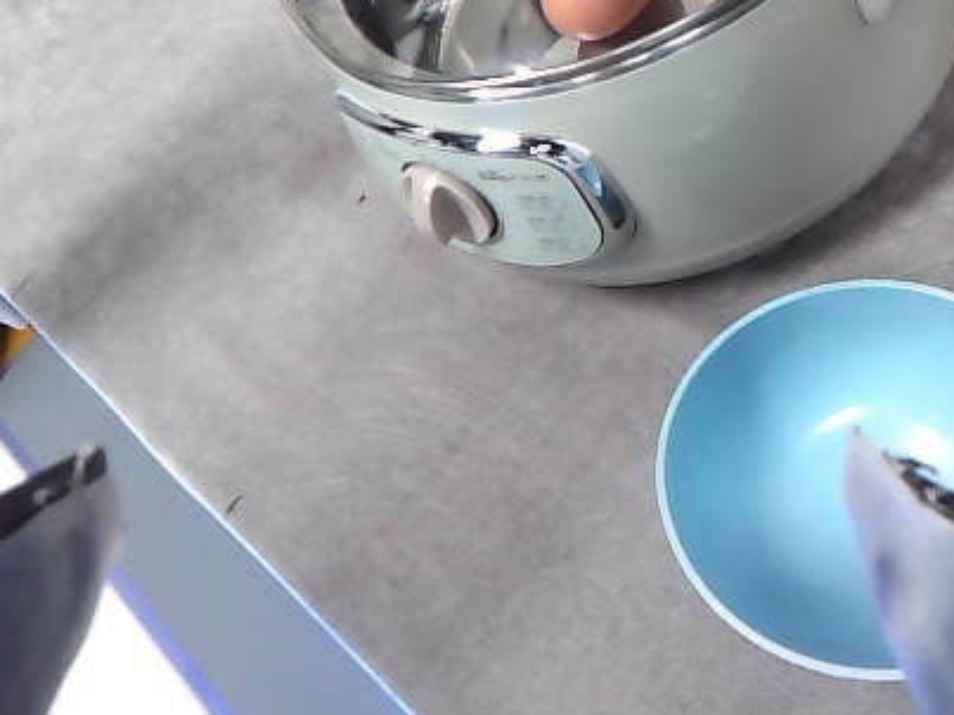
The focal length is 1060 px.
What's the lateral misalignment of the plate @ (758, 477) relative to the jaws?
8.9cm right

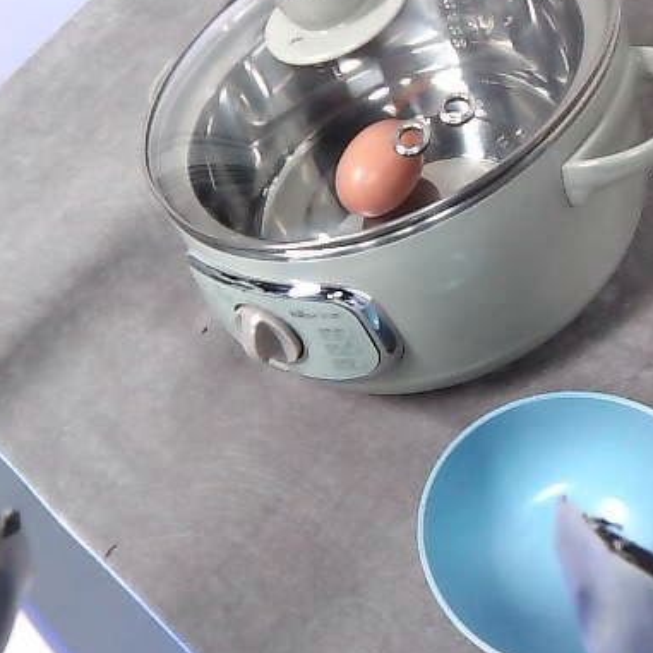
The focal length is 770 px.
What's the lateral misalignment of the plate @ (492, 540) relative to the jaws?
8.8cm right

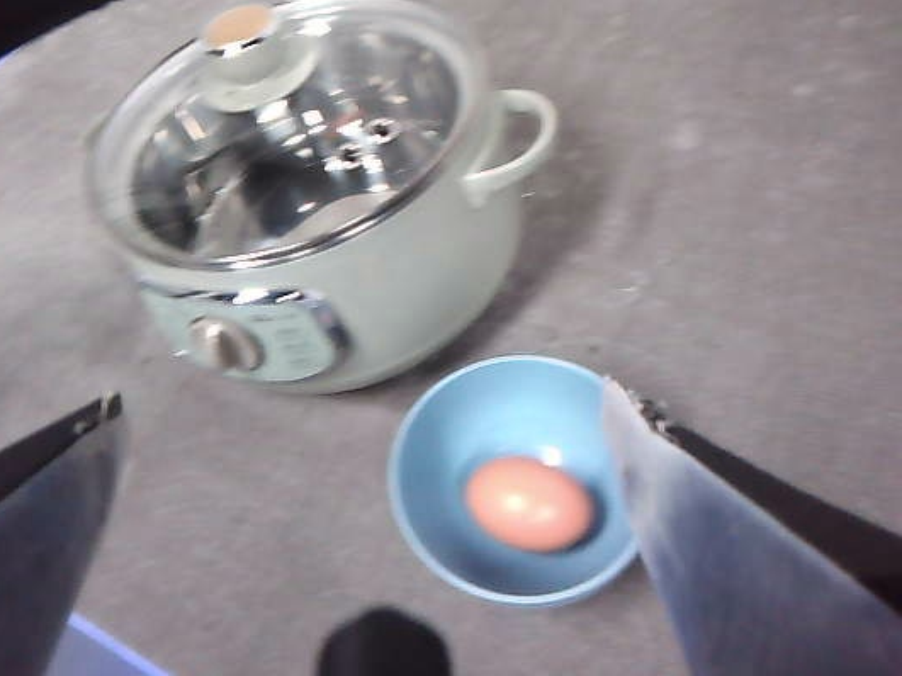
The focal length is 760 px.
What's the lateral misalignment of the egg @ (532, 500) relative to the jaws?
7.4cm right

